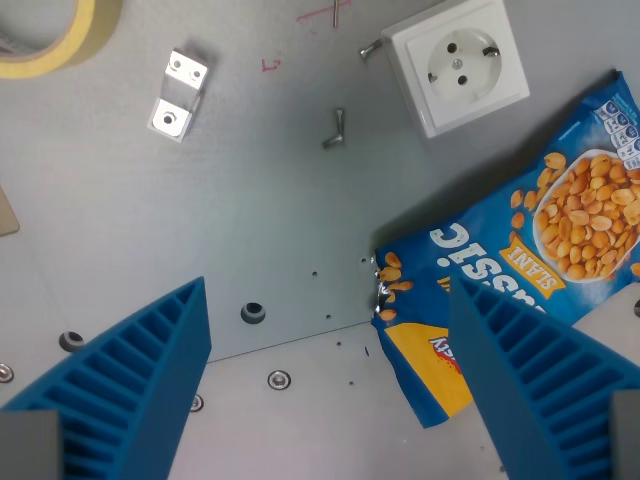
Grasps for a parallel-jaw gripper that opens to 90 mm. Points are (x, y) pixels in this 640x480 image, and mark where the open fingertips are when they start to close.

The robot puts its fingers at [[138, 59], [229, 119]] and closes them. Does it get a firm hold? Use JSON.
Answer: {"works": true}

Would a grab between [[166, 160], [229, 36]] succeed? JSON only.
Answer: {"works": true}

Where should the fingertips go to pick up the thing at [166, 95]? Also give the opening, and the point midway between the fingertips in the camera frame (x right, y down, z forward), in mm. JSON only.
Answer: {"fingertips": [[148, 76], [217, 109]], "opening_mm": 45, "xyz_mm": [-87, -96, 379]}

